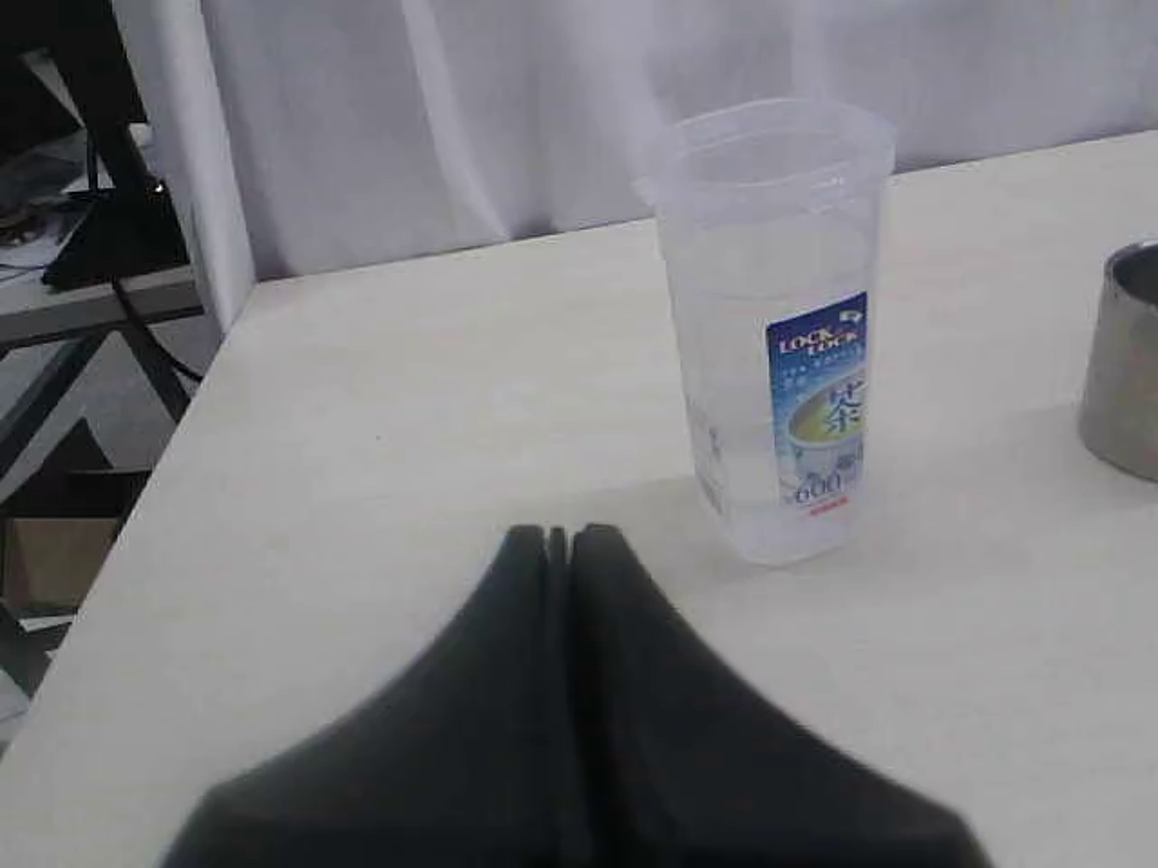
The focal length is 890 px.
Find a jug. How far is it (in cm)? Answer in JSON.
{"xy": [780, 326], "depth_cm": 29.7}
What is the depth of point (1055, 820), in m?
0.266
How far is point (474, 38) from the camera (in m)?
0.590
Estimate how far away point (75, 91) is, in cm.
71.2
